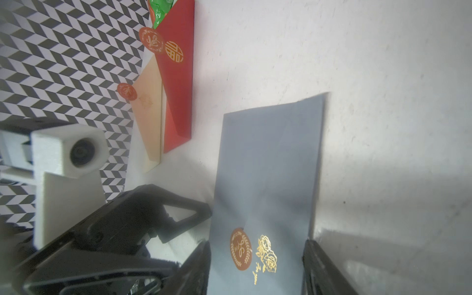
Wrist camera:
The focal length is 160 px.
### Which is nearer to bumping into the bottom border of the picture: the gold emblem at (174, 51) or the round bronze seal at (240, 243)?
The round bronze seal.

### If the gripper moves right in the camera's view, relative to the gold emblem is it heading away from it or toward it?
Away from it.

